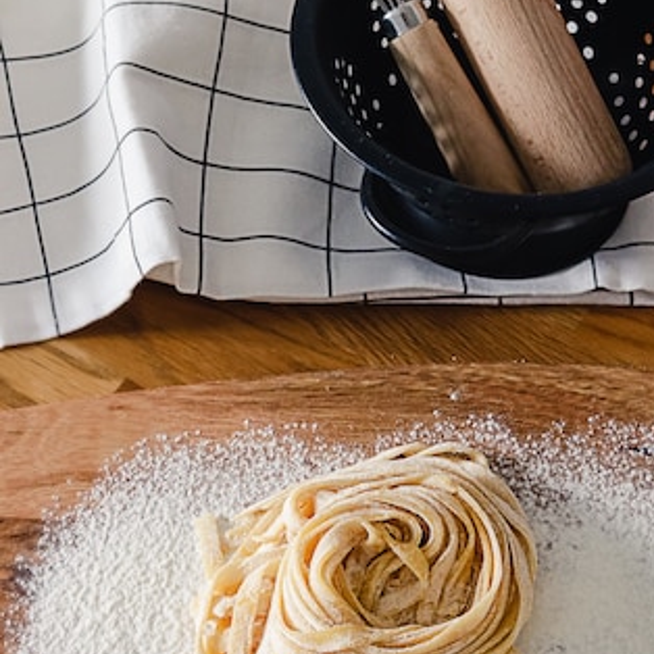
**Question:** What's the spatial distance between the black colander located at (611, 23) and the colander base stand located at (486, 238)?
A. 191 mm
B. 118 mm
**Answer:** B

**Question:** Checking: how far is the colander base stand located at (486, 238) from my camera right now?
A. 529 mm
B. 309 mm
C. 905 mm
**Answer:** C

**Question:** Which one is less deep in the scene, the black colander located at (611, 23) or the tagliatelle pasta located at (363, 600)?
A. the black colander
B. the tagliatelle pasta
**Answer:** B

